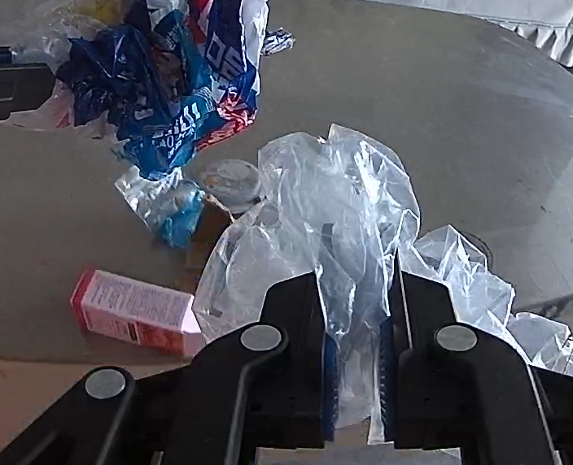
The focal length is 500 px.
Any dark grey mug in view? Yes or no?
no

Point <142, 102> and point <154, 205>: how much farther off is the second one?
My estimate is 16.0 centimetres.

